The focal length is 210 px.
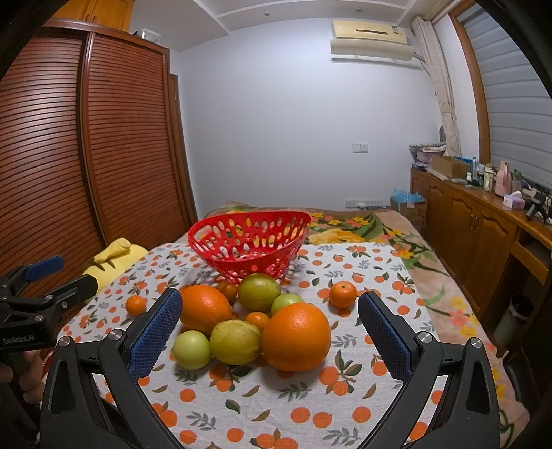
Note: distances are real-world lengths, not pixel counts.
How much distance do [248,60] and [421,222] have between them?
2427mm

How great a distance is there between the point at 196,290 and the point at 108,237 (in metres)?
0.87

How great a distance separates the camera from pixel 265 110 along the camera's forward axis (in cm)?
201.0

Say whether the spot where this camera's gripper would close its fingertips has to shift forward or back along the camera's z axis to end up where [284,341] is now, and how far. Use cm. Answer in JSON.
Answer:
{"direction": "forward", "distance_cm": 6.6}

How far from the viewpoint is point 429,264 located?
0.76 metres

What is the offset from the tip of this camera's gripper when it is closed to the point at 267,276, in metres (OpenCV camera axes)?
(-0.007, 0.038, 0.197)

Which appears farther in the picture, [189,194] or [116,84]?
[189,194]

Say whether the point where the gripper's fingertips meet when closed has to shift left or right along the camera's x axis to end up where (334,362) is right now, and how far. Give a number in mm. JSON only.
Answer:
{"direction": "right", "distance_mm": 80}

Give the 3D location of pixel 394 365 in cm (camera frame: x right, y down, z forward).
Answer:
(5.0, 5.6, 6.2)

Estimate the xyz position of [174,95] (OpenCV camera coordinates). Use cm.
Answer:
(-111.7, -154.5, 193.0)

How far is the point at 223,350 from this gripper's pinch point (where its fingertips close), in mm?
146

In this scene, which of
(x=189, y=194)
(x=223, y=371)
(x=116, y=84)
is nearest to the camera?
(x=223, y=371)

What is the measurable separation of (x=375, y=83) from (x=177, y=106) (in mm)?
2230

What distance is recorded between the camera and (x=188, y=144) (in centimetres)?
231.6

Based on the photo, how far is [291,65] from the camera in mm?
1740

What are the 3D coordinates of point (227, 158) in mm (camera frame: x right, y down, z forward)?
(-492, -807, 2306)

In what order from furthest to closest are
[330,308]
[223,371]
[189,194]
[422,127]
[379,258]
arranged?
1. [189,194]
2. [422,127]
3. [379,258]
4. [330,308]
5. [223,371]

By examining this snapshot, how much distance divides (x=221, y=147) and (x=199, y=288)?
7.474 ft

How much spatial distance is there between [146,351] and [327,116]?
229.2 centimetres

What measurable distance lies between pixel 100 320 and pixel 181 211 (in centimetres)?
123.2

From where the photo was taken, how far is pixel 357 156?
6.609 ft

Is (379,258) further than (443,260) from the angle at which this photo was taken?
No

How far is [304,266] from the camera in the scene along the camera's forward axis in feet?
1.45

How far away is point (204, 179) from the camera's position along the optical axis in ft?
8.10

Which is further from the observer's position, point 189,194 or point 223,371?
point 189,194

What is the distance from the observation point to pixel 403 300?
29.2 centimetres

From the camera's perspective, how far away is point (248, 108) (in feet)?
6.66
